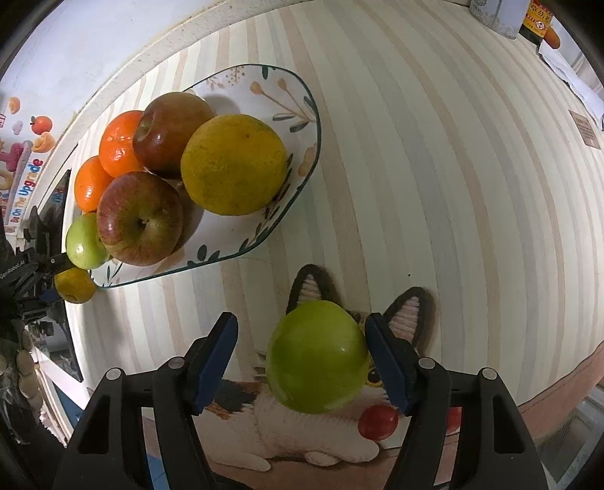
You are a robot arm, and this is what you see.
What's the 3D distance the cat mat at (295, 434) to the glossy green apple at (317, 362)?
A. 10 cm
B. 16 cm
A
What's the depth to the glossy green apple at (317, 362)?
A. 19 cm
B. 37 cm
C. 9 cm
C
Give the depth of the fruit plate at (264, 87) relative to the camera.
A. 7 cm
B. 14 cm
B
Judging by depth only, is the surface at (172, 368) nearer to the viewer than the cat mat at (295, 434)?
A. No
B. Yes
B
